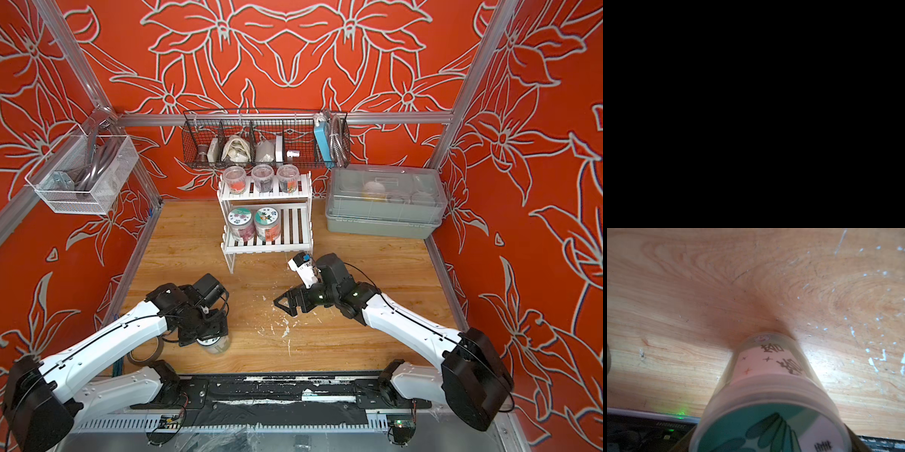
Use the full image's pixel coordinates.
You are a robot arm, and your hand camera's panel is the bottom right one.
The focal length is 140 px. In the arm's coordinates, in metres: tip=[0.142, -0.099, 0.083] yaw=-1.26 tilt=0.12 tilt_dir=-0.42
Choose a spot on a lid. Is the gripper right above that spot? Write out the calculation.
Lid: pixel (769, 387)
Going straight down, the gripper lands at: (764, 370)
Offset right in the image ≈ -0.001 m
Offset up in the image ≈ 0.048 m (measured in the arm's xy plane; from this camera angle, the point appears below the landing spot)
Image right, in the arm's axes = (cos(yaw), sin(yaw)) = (cos(-1.26), sin(-1.26)) = (0.306, -0.952)
Image up, in the arm's axes = (-sin(yaw), cos(yaw)) = (0.952, 0.306)
Move = offset right * image right + offset up * image up = -0.001 * (0.306, -0.952) + 0.048 * (0.952, 0.306) = (0.045, 0.016) m
Goal = tip + move = (0.142, -0.099) + (0.045, 0.016) = (0.187, -0.083) m
Distance to move = sqrt(0.045^2 + 0.016^2) = 0.048 m
Lined up (within 0.02 m)? 0.048 >= 0.02, so no
